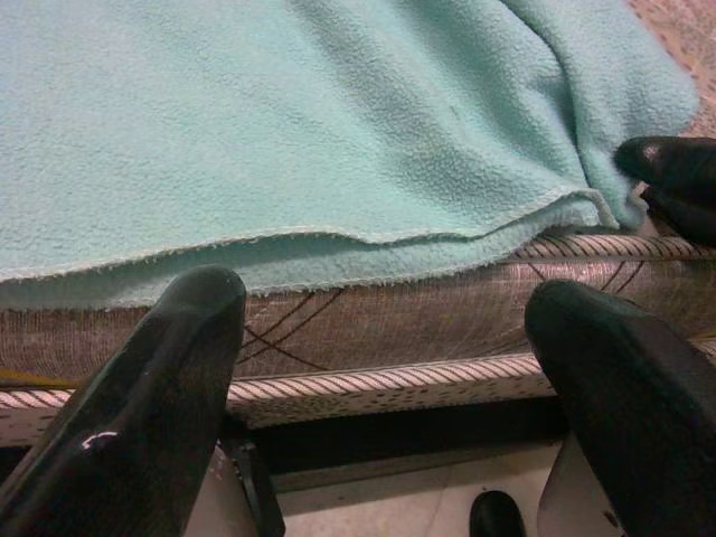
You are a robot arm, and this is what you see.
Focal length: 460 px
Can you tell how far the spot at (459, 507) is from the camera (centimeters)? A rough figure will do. Roughly 56 centimeters.
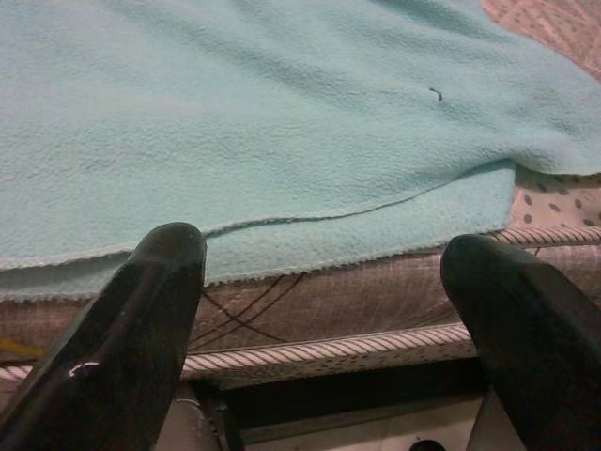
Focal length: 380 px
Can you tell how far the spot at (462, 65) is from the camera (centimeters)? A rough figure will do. Roughly 28 centimeters.
